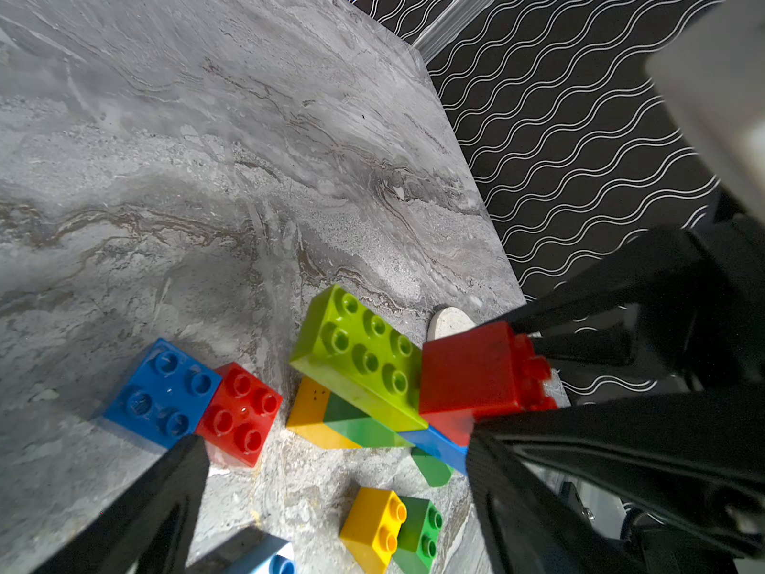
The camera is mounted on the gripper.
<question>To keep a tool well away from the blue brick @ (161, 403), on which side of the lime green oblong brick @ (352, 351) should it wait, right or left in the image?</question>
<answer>Right</answer>
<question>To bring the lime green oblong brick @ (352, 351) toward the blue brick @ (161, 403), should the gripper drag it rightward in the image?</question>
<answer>No</answer>
